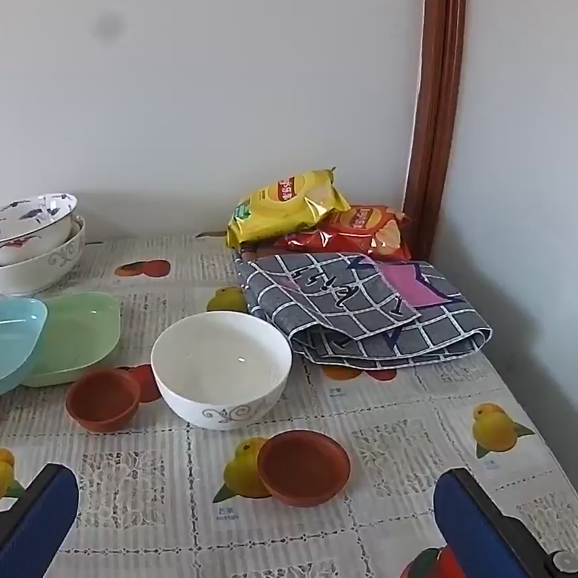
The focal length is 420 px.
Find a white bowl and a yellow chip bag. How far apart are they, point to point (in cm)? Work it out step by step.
White bowl: at (219, 366), depth ~ 40.9 cm
Yellow chip bag: at (291, 204), depth ~ 57.3 cm
Difference across the image ~ 24.0 cm
Depth difference = 57.3 - 40.9 = 16.4 cm
Straight-line distance = sqrt(difference across the image**2 + depth difference**2) = sqrt(24.0**2 + 16.4**2) = 29.1 cm
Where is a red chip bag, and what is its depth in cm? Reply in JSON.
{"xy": [370, 231], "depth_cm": 56.9}
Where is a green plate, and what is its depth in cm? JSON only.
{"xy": [79, 332], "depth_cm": 47.3}
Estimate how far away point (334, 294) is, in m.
0.494
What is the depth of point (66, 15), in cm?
44.1
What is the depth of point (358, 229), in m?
0.578
